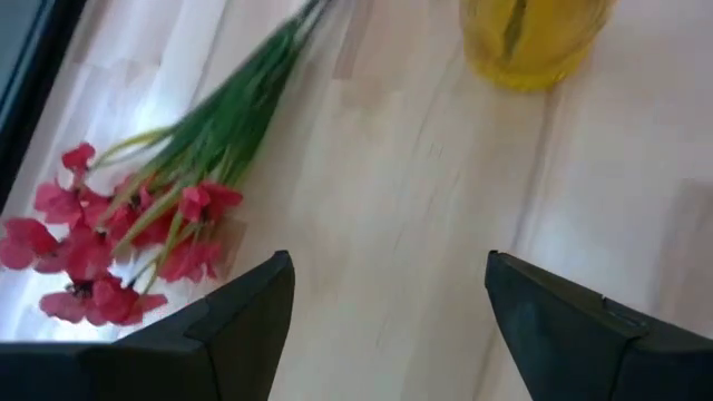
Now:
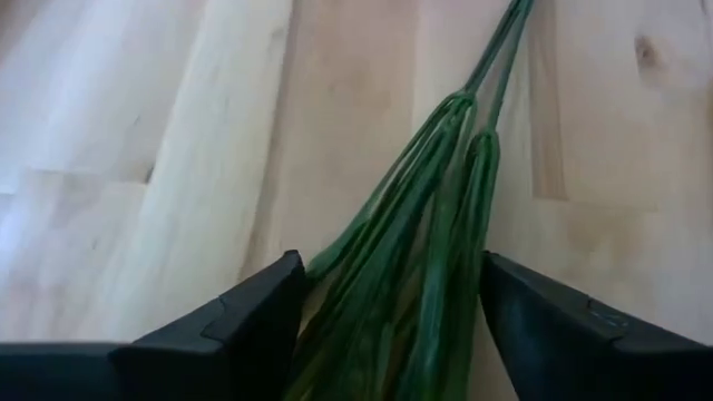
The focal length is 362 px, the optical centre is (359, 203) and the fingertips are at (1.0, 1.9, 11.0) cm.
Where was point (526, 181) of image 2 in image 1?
[330, 68]
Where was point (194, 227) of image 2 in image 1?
[174, 87]
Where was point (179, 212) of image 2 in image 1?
[170, 80]
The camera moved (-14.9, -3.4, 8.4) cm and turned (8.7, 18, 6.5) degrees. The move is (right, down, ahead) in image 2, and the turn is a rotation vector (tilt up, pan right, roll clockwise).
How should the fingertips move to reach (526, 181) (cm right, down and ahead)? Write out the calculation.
Match in image 1: (330, 68)
Lens distortion: small
Without the rotation = (330, 68) rotated by (-8.7, -18, -6.5) degrees = (199, 130)
Disparity in x = 199 - 526 = -327 px
Pixels from centre = 199 - 359 = -160 px
Depth = (focal length × move right - pixels from centre × move ahead) / disparity = (362 × (-14.9) - (-160) × 8.4) / (-327) = (-5393.8 - (-1344)) / (-327) = -4049.8 / (-327) = 12.4 cm
Right of the camera = (x - centre x) × depth / focal length = (526 - 359) × 12.4 / 362 = 5.7 cm
Down from the camera = (y - centre y) × depth / focal length = (181 - 203) × 12.4 / 362 = -0.8 cm
Offset = (right, down, depth) - fingertips = (5.7, -0.8, 12.4) - (1.0, 1.9, 11.0) = (4.7, -2.7, 1.4) cm
Between the fingers? no
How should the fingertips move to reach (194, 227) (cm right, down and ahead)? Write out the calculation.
Match in image 1: (174, 87)
Lens distortion: small
Without the rotation = (174, 87) rotated by (-8.7, -18, -6.5) degrees = (-5, 157)
Disparity in x = -5 - 194 = -199 px
Pixels from centre = -5 - 359 = -364 px
Depth = (focal length × move right - pixels from centre × move ahead) / disparity = (362 × (-14.9) - (-364) × 8.4) / (-199) = (-5393.8 - (-3057.6)) / (-199) = -2336.2 / (-199) = 11.7 cm
Right of the camera = (x - centre x) × depth / focal length = (194 - 359) × 11.7 / 362 = -5.3 cm
Down from the camera = (y - centre y) × depth / focal length = (227 - 203) × 11.7 / 362 = 0.8 cm
Offset = (right, down, depth) - fingertips = (-5.3, 0.8, 11.7) - (1.0, 1.9, 11.0) = (-6.3, -1.1, 0.7) cm
Between the fingers? no
